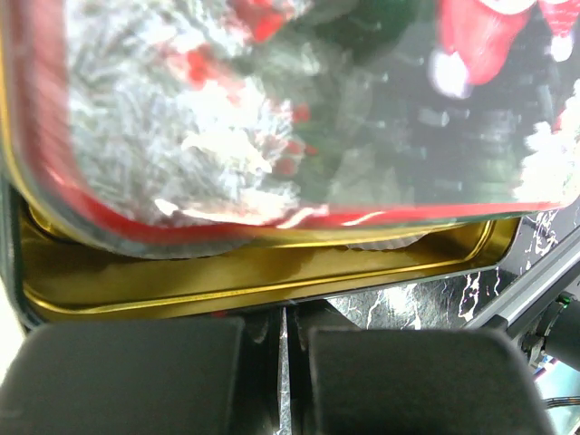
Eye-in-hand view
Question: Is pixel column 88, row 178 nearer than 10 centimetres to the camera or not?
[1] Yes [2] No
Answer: 1

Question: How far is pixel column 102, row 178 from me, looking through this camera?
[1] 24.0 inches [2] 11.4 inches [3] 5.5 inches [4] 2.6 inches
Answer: 4

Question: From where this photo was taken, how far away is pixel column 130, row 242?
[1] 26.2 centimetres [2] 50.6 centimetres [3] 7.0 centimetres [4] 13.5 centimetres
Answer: 3

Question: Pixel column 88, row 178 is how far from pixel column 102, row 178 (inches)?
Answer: 0.1 inches

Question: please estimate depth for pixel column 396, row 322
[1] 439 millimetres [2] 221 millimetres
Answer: 2

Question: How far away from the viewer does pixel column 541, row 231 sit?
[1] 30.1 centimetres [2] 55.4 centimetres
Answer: 1

